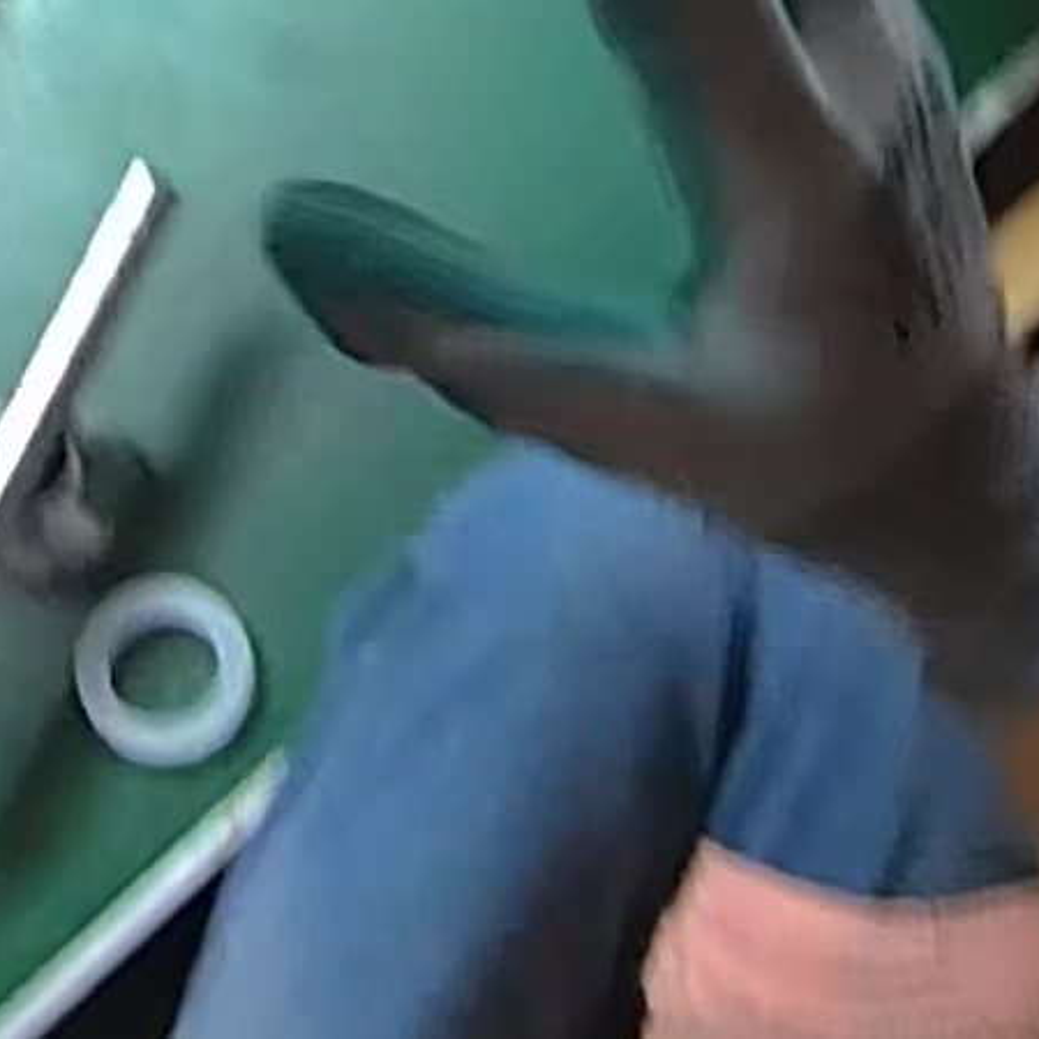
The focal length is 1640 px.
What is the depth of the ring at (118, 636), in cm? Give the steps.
Edges: (164, 571), (164, 768)
Physical size ≈ 6.8 cm
Size in pixels = 768 − 571 = 197 px
Distance from the camera = focal length × physical size / size in pixels = 1640 × 6.8 / 197 = 56.6 cm
